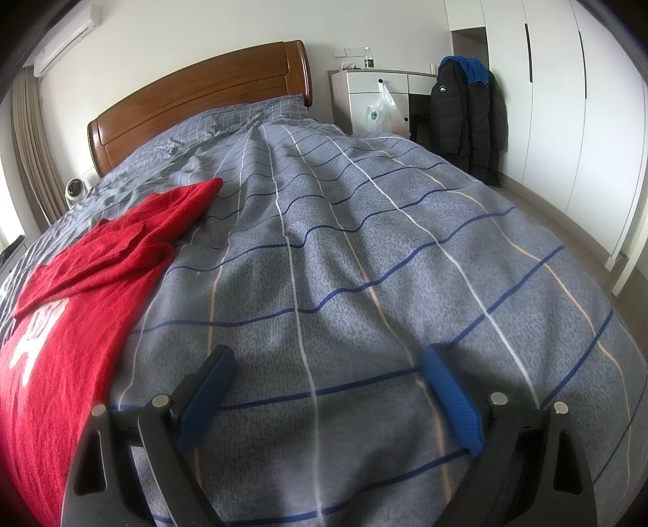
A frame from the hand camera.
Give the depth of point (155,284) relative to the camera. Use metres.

Depth: 0.142 metres.

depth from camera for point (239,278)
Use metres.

I'd say 0.136 metres.

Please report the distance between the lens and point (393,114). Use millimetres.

Roughly 1194 millimetres from the viewpoint.

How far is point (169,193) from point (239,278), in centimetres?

That's roughly 24.0 centimetres.

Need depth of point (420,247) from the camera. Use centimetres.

Depth: 12.4 centimetres.

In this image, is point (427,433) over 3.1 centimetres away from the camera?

Yes.

